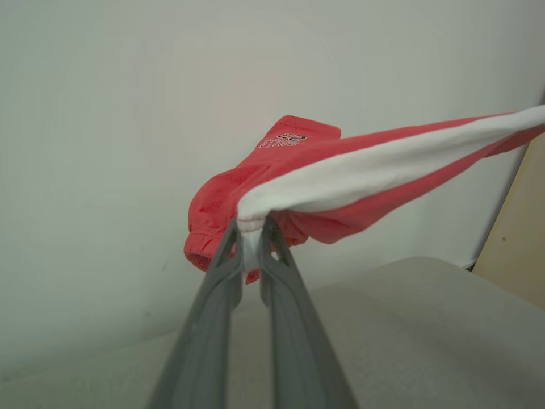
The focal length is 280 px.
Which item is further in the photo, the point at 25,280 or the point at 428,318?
the point at 428,318

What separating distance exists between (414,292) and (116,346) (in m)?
0.49

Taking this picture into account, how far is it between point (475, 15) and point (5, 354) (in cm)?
102.8

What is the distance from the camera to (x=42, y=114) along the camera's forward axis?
0.27 metres

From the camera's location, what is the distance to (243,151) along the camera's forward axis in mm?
419

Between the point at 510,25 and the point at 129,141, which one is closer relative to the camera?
the point at 129,141

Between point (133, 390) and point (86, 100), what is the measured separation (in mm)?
309

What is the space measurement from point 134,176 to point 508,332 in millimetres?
567

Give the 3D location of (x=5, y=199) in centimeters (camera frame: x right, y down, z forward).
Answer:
(-30.4, -0.5, 27.9)

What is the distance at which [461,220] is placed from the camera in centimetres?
87.7

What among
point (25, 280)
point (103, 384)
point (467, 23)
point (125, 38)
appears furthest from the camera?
point (467, 23)

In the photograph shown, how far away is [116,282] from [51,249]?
9.9 centimetres

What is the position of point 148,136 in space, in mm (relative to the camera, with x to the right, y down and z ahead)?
(-160, -88, 339)

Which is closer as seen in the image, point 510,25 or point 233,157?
point 233,157

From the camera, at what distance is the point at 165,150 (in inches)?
14.05

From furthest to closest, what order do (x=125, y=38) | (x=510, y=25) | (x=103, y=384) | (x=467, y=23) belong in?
(x=510, y=25)
(x=467, y=23)
(x=125, y=38)
(x=103, y=384)

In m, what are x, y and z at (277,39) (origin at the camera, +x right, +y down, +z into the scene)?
(0.007, -0.235, 0.385)

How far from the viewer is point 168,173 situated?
1.210 ft

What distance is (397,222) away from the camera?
693 mm

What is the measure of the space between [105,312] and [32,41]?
1.177 ft

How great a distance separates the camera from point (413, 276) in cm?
53.1

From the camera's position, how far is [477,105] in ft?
2.33

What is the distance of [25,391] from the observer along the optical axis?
235 mm
